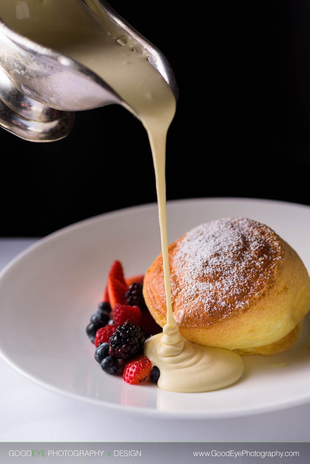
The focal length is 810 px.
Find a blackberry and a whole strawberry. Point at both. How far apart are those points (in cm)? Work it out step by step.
Blackberry: pixel (126, 341), depth ≈ 52.0 cm
Whole strawberry: pixel (137, 370), depth ≈ 50.2 cm
Offset in the image plane ≈ 1.8 cm
Depth offset = 52.0 − 50.2 = 1.8 cm
Straight-line distance = √(offset in the image plane² + depth offset²) = √(1.8² + 1.8²) = 2.5 cm
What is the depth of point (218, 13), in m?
0.70
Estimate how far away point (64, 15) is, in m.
0.49
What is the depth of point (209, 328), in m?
0.51
